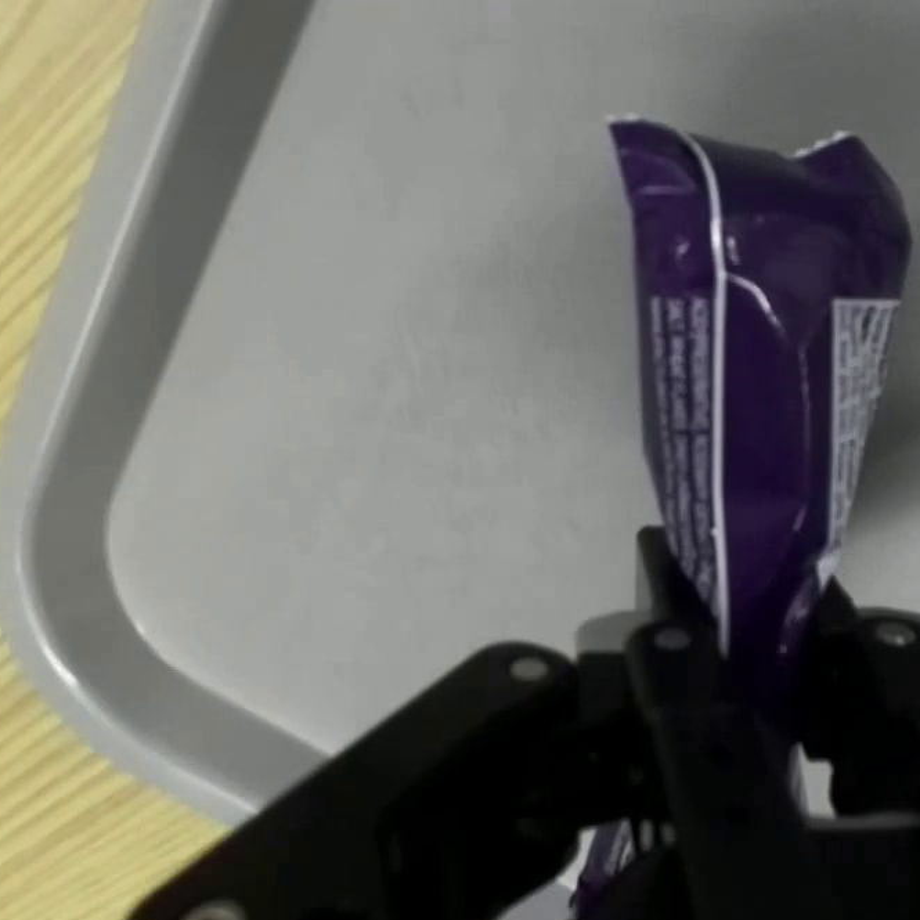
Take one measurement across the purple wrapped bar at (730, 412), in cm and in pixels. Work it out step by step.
Real size ≈ 3.1 cm
Opposite edges: (642, 422), (878, 397)
Size in pixels = √((878 - 642)² + (422 - 397)²) = 237 px
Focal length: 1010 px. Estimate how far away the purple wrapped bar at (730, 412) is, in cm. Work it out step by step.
Depth = focal length × real size / size in pixels = 1010 × 3.1 / 237 = 13.2 cm
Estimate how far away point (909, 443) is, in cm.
19.4
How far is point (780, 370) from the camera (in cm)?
12.3
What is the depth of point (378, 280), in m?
0.197
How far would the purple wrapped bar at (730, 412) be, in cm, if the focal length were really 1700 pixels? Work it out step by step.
Depth = focal length × real size / size in pixels = 1700 × 3.1 / 237 = 22.2 cm
